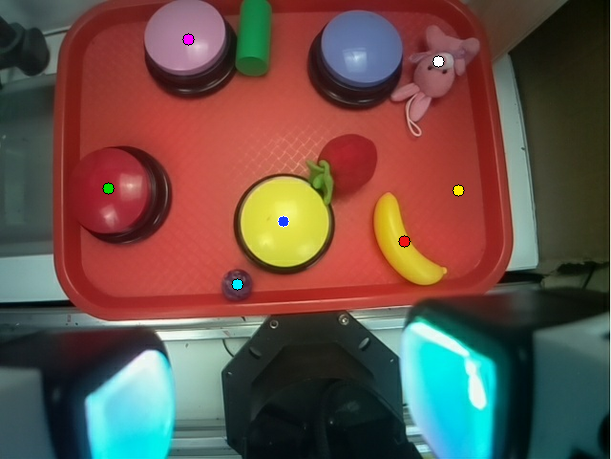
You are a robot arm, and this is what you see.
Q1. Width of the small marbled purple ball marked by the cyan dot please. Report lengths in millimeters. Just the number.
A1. 26

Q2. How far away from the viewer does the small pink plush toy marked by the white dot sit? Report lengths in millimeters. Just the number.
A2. 259

